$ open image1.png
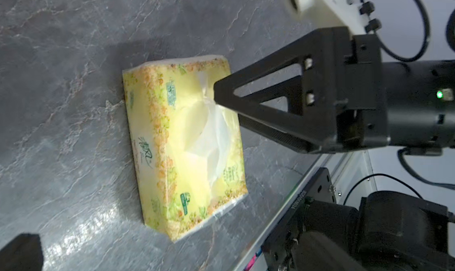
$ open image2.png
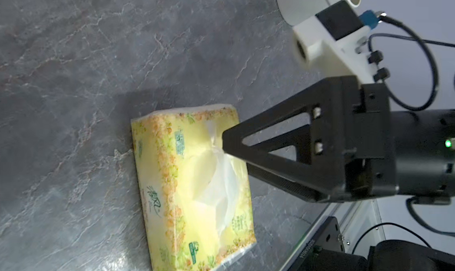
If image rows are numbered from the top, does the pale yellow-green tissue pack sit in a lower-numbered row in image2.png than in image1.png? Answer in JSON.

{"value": "no"}

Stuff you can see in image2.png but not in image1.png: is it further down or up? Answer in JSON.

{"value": "up"}

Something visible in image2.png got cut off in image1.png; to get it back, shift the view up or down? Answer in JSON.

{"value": "up"}

